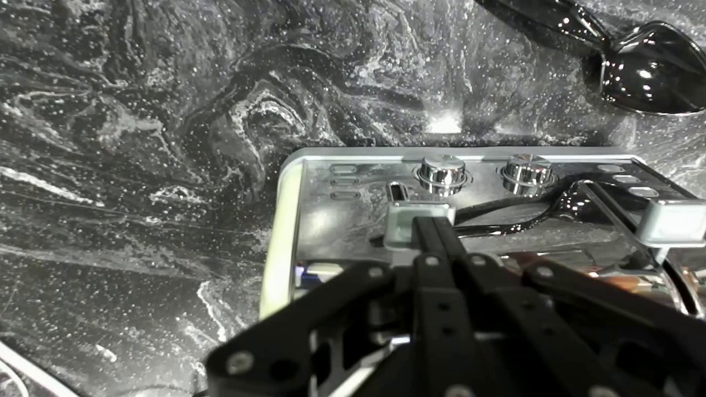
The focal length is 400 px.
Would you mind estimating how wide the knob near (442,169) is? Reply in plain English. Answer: Roughly 31 mm.
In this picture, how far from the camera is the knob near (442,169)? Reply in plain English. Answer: Depth: 256 mm.
